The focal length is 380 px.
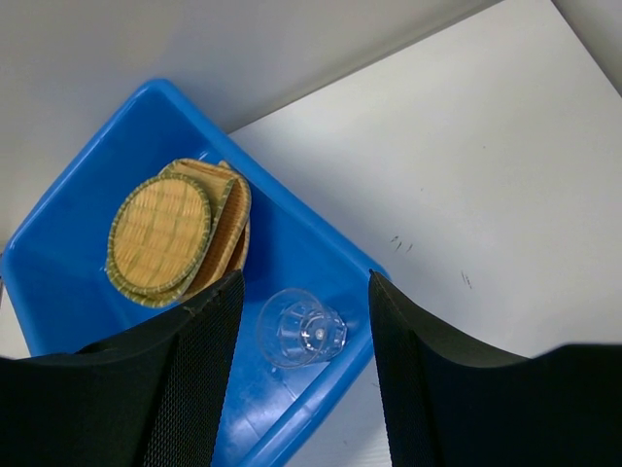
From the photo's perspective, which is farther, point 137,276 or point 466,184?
point 137,276

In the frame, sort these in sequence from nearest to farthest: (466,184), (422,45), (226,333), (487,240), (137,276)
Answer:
1. (226,333)
2. (487,240)
3. (466,184)
4. (137,276)
5. (422,45)

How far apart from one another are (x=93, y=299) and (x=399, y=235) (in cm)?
49.5

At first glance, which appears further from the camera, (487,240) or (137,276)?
(137,276)

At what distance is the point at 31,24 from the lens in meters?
0.451

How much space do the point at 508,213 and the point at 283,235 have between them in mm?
294

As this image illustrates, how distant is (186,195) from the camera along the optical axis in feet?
1.777

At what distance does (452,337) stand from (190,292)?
472 mm

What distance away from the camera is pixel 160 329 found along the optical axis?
0.089 meters

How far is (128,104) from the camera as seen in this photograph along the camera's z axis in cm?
55.3

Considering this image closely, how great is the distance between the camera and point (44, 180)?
68.5 centimetres

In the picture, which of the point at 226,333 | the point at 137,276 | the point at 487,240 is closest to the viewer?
the point at 226,333

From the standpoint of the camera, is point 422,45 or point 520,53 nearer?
point 520,53

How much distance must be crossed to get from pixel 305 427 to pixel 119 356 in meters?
0.279

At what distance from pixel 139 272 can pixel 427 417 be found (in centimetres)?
54.0

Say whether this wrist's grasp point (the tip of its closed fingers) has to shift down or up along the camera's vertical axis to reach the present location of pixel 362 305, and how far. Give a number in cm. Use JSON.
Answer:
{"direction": "down", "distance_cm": 7.3}

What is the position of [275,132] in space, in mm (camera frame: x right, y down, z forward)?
(-72, -160, 623)

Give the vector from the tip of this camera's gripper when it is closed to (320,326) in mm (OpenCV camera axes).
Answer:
(7, 97, 313)

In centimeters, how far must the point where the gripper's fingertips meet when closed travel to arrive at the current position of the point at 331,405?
20.6

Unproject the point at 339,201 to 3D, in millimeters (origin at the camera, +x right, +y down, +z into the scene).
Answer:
(28, -40, 535)

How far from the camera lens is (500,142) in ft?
1.551

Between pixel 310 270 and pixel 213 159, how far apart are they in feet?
0.861

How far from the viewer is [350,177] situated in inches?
21.29

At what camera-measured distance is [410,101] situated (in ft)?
1.780

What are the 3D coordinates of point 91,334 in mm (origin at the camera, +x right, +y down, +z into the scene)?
(-331, 150, 549)

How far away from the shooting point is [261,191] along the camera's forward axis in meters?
0.414

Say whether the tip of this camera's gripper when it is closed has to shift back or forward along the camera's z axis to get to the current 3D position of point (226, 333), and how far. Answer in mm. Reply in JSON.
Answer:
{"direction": "back", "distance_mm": 25}
